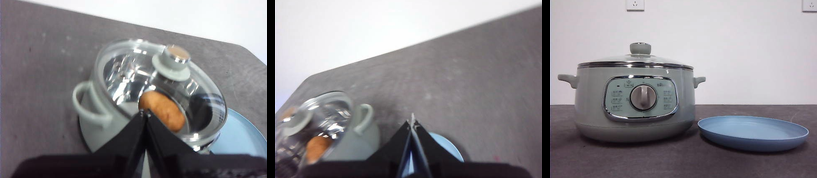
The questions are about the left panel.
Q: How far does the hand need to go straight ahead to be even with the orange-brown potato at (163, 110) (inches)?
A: To be level with the orange-brown potato at (163, 110), the gripper must still advance 7.4 in.
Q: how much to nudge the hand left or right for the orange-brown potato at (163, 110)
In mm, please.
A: Measured left/right from the fingertips, the orange-brown potato at (163, 110) sits 32 mm to the right.
